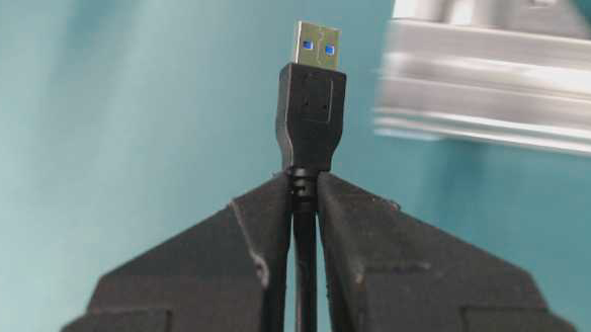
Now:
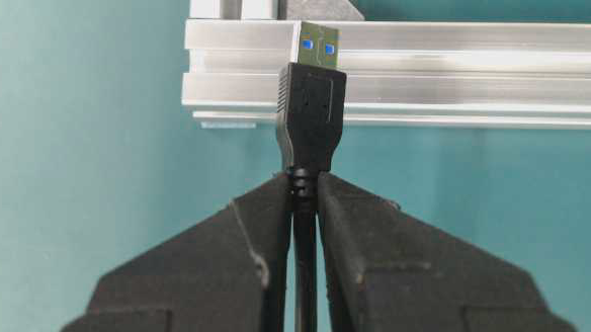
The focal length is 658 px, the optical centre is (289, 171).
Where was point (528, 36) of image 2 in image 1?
out of view
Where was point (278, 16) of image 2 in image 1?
[496, 24]
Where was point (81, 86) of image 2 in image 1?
[262, 78]
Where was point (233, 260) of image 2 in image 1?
on the gripper
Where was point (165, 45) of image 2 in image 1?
[355, 42]
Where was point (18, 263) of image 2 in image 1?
hidden
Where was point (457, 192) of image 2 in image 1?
out of view
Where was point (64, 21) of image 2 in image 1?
[250, 7]
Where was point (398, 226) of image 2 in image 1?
on the gripper
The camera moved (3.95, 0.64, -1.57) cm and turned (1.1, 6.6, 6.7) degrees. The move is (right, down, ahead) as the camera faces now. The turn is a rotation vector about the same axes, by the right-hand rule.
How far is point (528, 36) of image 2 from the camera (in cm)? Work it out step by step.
Same point in image 1: out of view, so can't triangulate
Depth by eye ≈ 21.8 cm
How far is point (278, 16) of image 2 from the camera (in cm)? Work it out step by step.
Same point in image 1: (496, 24)
Lens distortion: small
Without the rotation = (496, 24) rotated by (-1.1, -6.6, -6.7) degrees = (398, 23)
Shift in x = 398 - 278 = 120 px
Pixels from centre = 398 - 289 = 109 px
Depth = (focal length * move right - pixels from centre * move ahead) / shift = (658 * 3.95 - 109 * (-1.57)) / 120 = (2599.1 - (-171.13)) / 120 = 2770.23 / 120 = 23.1 cm
